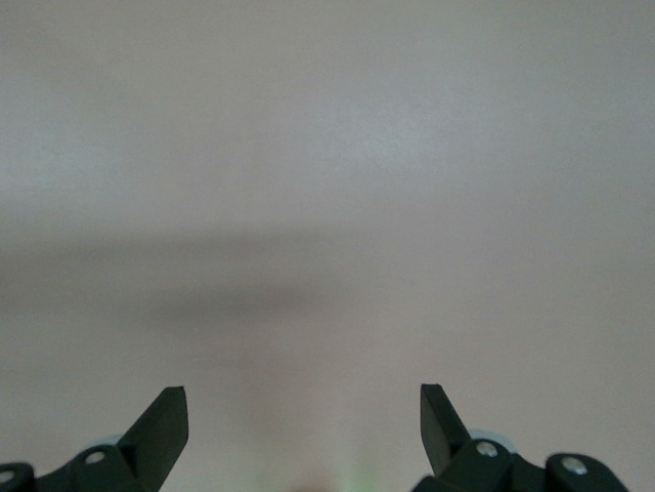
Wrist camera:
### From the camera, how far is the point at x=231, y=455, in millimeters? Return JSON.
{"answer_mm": 684}

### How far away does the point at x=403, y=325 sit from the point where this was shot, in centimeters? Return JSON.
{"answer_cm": 64.2}

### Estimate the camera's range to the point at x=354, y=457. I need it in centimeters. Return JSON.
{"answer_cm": 68.2}

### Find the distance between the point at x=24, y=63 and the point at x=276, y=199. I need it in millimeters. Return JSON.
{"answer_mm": 422}

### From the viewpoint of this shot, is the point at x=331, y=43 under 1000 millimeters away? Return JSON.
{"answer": true}

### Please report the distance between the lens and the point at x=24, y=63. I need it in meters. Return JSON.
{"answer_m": 0.582}

